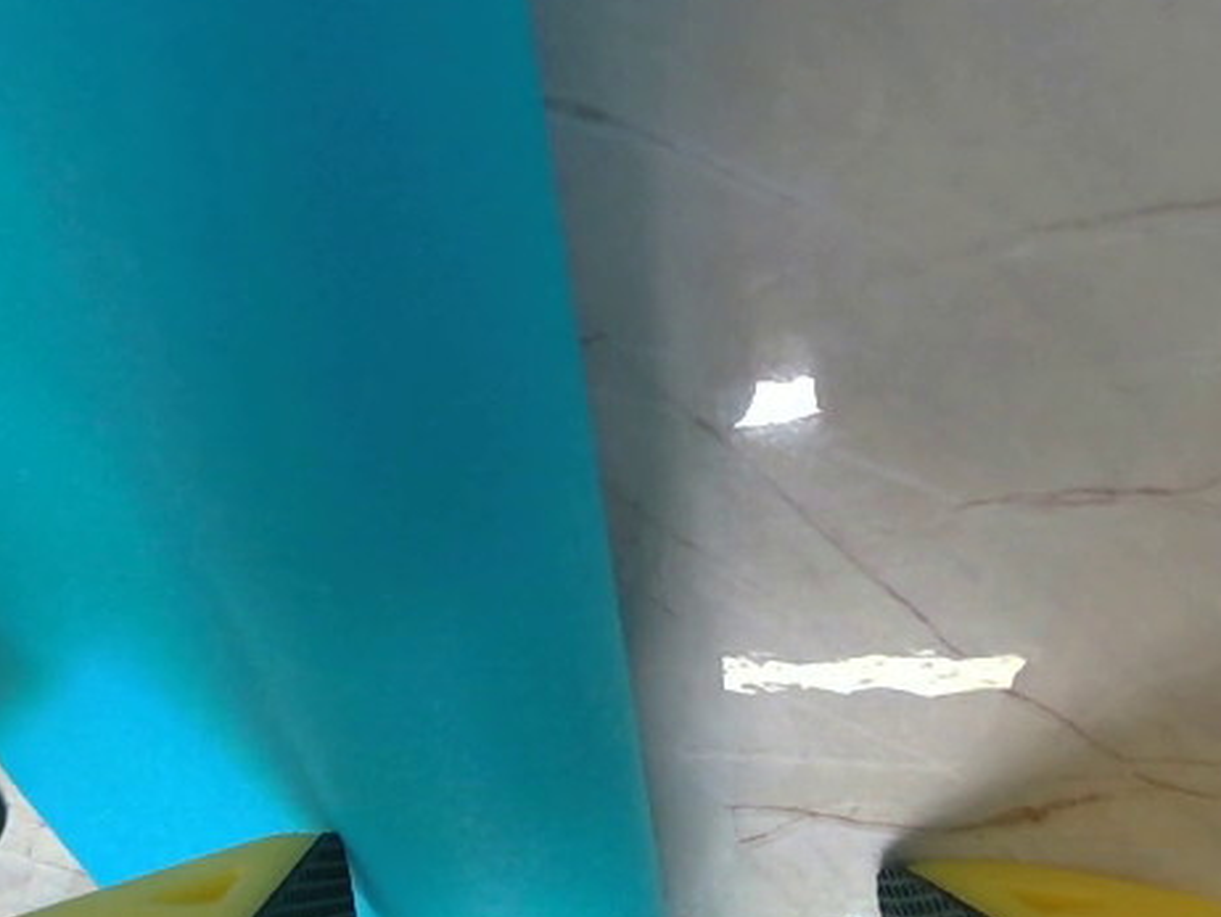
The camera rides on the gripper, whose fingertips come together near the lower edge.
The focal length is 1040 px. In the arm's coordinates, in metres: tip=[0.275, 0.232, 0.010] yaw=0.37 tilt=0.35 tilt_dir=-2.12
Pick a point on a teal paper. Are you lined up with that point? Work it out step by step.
Teal paper: pixel (186, 416)
Spot straight below the gripper: (633, 884)
Offset right in the picture ≈ -0.030 m
Offset up in the picture ≈ 0.046 m
Picture right, in the arm's axes = (cos(yaw), sin(yaw)) = (cos(0.37), sin(0.37)) = (0.932, 0.362)
Picture up, in the arm's axes = (-sin(yaw), cos(yaw)) = (-0.362, 0.932)
Move = offset right × picture right + offset up × picture up = -0.030 × (0.932, 0.362) + 0.046 × (-0.362, 0.932) = (-0.045, 0.032) m
Goal = tip + move = (0.275, 0.232) + (-0.045, 0.032) = (0.230, 0.264) m
Length of the move = √((-0.045)² + 0.032²) = 0.055 m
Lined up (within 0.02 m)? 0.055 ≥ 0.02, so no
